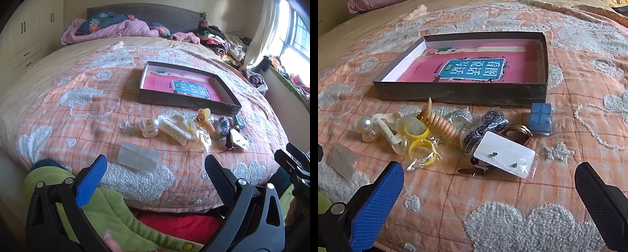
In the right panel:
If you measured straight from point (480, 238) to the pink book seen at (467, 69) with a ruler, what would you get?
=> 12.0 in
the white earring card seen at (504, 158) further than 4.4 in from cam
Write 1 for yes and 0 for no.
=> 1
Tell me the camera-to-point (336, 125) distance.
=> 13.8 in
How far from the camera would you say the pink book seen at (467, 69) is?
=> 15.8 in
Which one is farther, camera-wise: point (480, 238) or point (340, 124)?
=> point (340, 124)
